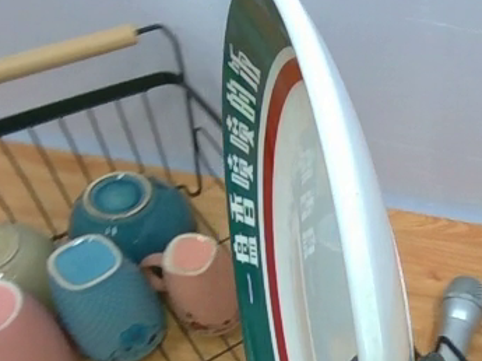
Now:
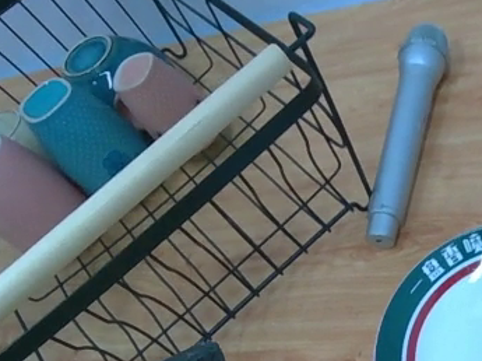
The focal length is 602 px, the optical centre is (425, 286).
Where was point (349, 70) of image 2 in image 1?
hidden
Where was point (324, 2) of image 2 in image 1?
hidden
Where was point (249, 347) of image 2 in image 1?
out of view
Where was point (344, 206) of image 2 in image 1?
out of view
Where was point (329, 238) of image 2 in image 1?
out of view
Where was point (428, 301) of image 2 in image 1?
out of view
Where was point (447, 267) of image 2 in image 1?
out of view
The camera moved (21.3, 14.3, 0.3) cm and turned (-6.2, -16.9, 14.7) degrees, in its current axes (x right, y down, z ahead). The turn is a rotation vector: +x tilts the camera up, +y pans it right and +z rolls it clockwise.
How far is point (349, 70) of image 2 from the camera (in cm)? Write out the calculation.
Match in image 1: hidden, so can't triangulate
Depth by eye ~ 63.9 cm
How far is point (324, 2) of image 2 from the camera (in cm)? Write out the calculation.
Match in image 1: hidden, so can't triangulate
Depth by eye ~ 70.2 cm
